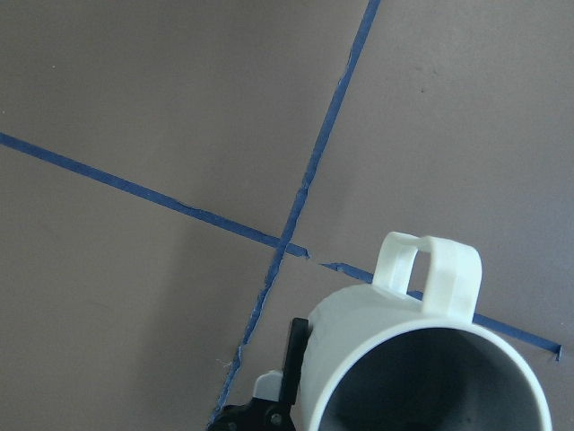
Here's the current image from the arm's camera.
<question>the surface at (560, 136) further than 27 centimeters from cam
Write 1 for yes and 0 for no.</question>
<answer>1</answer>
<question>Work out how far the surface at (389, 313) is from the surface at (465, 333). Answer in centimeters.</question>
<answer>approx 4.5 centimeters</answer>
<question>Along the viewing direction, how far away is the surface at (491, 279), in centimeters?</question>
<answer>About 41.4 centimeters.</answer>
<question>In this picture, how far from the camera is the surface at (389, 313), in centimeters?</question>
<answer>That's 18.4 centimeters.</answer>
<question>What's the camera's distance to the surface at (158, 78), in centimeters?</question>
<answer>Close to 38.2 centimeters.</answer>
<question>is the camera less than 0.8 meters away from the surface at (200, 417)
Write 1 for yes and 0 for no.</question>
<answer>1</answer>
